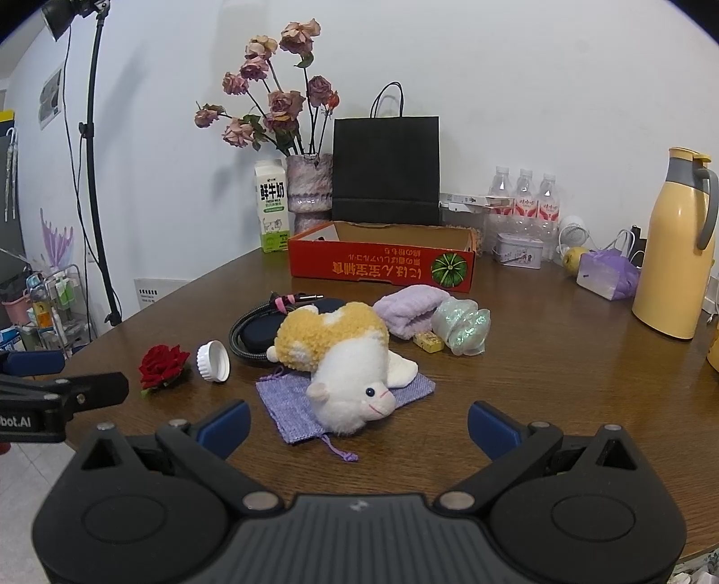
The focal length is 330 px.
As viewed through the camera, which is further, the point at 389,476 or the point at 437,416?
the point at 437,416

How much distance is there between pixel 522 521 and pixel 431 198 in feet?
2.360

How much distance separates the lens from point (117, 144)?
3.101 feet

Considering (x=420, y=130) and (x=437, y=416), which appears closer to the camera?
(x=437, y=416)

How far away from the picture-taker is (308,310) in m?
0.305

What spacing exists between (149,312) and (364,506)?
551 millimetres

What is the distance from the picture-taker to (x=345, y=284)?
1.824ft

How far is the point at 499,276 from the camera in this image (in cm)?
61.1

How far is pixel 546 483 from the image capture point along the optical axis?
5.6 centimetres

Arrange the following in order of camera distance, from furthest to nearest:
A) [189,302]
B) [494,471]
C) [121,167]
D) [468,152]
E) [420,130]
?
1. [121,167]
2. [468,152]
3. [420,130]
4. [189,302]
5. [494,471]

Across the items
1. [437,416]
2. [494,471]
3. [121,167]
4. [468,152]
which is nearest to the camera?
[494,471]

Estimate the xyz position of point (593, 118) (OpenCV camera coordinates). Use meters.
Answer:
(0.589, -0.519, 0.567)

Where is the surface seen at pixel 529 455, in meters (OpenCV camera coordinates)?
(0.041, 0.032, 0.070)

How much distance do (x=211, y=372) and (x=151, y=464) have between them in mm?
232

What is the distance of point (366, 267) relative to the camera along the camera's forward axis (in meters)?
0.550

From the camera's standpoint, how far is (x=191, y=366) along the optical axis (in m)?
0.335

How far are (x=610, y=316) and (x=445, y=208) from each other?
16.39 inches

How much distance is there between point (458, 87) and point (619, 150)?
454 millimetres

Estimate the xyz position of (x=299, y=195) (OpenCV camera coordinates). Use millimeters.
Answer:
(-147, -308, 752)

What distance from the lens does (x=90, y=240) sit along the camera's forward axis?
1188 mm

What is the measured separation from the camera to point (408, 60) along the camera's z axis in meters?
0.642

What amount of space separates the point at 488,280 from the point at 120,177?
1.393 metres

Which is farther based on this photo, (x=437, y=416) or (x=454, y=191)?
(x=454, y=191)
